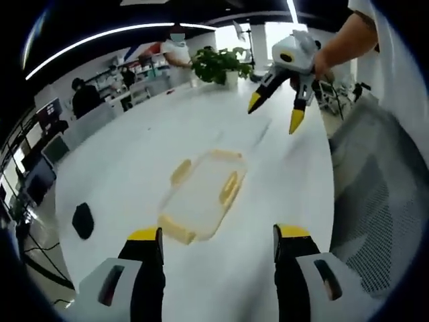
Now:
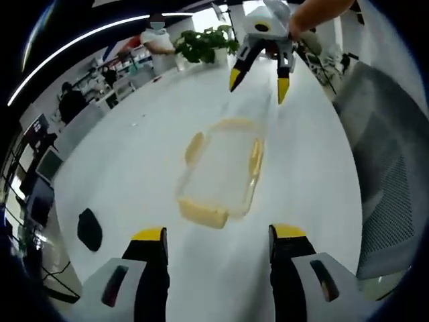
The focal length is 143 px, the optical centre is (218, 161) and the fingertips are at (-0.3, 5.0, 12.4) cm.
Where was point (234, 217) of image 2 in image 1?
[200, 238]
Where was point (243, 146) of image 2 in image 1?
[222, 177]
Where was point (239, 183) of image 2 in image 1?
[209, 210]
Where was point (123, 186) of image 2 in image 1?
[119, 190]
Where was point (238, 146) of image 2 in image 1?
[220, 176]
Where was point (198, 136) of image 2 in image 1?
[185, 163]
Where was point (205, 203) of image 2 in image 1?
[178, 221]
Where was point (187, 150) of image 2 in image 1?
[173, 173]
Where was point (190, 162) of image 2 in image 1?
[175, 183]
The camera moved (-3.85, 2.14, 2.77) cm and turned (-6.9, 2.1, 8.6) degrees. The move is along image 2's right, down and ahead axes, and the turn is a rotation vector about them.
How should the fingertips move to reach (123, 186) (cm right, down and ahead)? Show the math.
In image 1: (119, 190)
Lens distortion: too large to triangulate
Estimated depth: about 23.8 cm
Right of the camera: about -19.1 cm
Down from the camera: about 5.1 cm
From the fingertips = (right, down, depth) - fingertips = (-19.1, 5.1, 23.8) - (-0.3, 5.0, 12.4) = (-18.8, 0.1, 11.4) cm
Would the fingertips close on that exact spot? no
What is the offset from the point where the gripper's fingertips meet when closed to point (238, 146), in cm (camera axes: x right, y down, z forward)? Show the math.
In image 1: (220, 176)
Lens distortion: small
Corrected for the turn = (220, 176) rotated by (6.9, -2.1, -8.6) degrees = (216, 159)
Disparity in x = 216 - 238 = -22 px
Pixels from centre = 216 - 218 = -2 px
Depth = (focal length * move right - pixels from centre * move ahead) / disparity = (143 * (-3.85) - (-2) * 2.77) / (-22) = (-550.55 - (-5.54)) / (-22) = -545.01 / (-22) = 24.8 cm
Right of the camera = (x - centre x) * depth / focal length = (238 - 218) * 24.8 / 143 = 3.5 cm
Down from the camera = (y - centre y) * depth / focal length = (146 - 161) * 24.8 / 143 = -2.6 cm
From the fingertips = (right, down, depth) - fingertips = (3.5, -2.6, 24.8) - (-0.3, 5.0, 12.4) = (3.8, -7.6, 12.4) cm
Would the fingertips close on that exact spot? no
